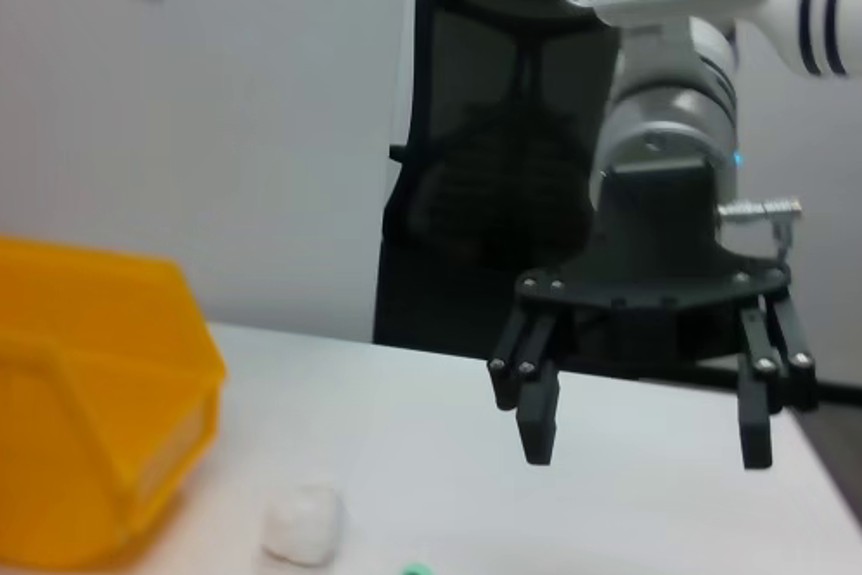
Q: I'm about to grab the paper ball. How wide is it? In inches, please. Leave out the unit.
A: 1.5
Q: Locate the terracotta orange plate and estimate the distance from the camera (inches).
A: Terracotta orange plate not visible.
